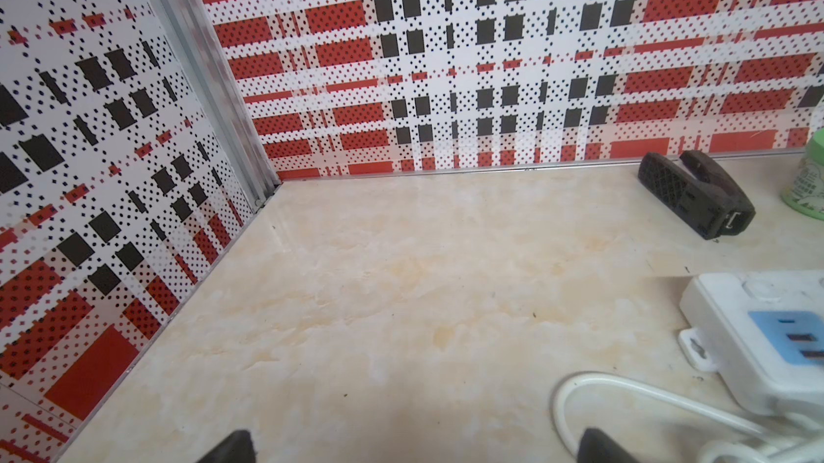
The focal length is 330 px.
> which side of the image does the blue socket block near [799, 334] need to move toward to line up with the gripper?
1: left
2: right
1
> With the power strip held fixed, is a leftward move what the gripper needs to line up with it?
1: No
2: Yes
1
